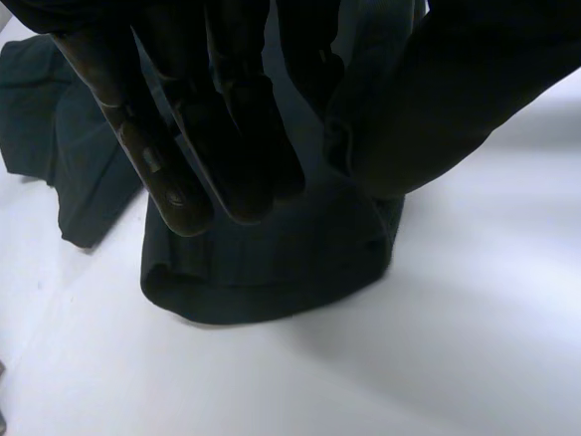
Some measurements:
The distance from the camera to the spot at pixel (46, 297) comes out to 32cm.
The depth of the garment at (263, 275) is 23cm.
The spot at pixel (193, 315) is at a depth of 24cm.
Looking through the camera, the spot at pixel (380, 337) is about 20cm away.
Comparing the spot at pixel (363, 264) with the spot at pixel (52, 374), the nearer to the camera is the spot at pixel (363, 264).
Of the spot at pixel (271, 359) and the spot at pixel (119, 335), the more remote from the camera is the spot at pixel (119, 335).
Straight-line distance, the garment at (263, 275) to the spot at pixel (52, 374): 19cm.
